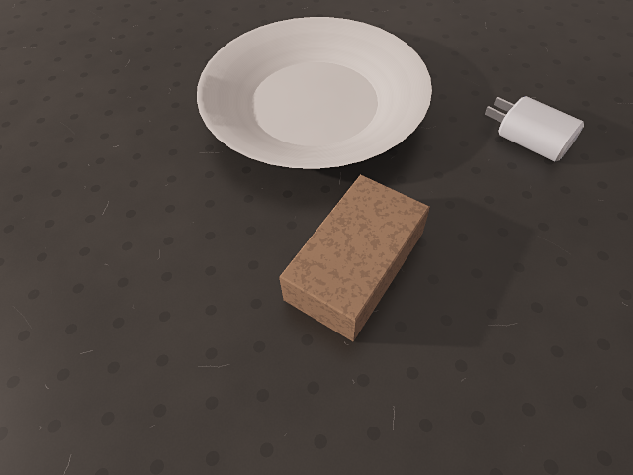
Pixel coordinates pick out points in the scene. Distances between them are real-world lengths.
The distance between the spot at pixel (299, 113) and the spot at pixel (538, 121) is 15.9 cm.
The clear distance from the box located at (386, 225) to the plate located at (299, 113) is 1.5 cm.
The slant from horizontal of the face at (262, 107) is 0°.
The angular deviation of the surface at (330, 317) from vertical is 0°.
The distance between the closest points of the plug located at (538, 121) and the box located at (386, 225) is 9.8 cm.
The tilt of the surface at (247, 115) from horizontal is 25°.
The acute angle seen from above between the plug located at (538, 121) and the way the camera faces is 47°.
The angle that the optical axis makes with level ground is 56°.
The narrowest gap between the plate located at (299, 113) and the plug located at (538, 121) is 3.9 cm.
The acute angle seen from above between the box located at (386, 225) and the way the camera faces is 36°.
